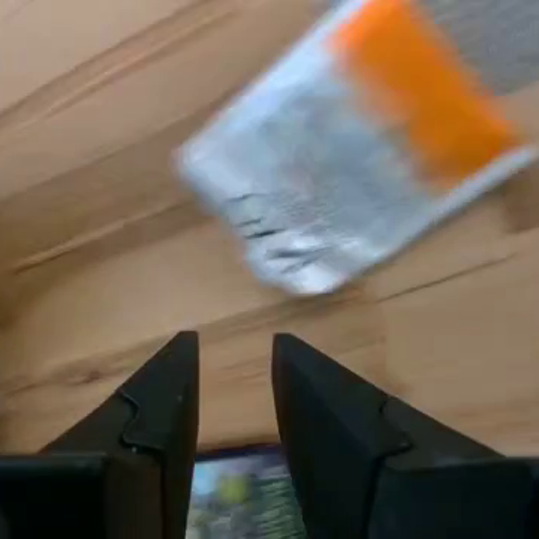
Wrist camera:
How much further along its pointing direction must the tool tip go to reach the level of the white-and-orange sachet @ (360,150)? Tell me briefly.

Still 0.047 metres.

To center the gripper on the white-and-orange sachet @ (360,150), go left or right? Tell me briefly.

Right!

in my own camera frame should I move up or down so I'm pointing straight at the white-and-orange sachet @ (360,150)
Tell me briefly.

Go up.

